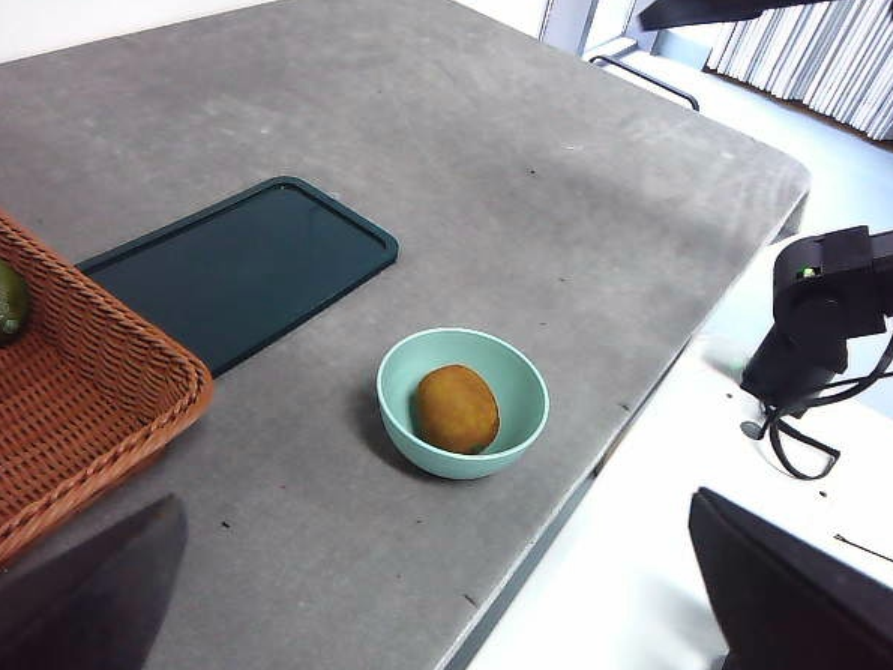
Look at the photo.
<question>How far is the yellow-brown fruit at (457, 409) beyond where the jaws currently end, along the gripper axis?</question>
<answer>13 inches</answer>
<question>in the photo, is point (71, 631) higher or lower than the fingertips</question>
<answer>lower</answer>
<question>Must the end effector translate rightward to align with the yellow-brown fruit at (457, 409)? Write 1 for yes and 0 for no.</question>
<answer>1</answer>
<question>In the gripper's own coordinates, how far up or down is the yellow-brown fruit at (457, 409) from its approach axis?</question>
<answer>down 5 inches</answer>
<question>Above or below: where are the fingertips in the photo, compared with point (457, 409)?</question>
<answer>below</answer>
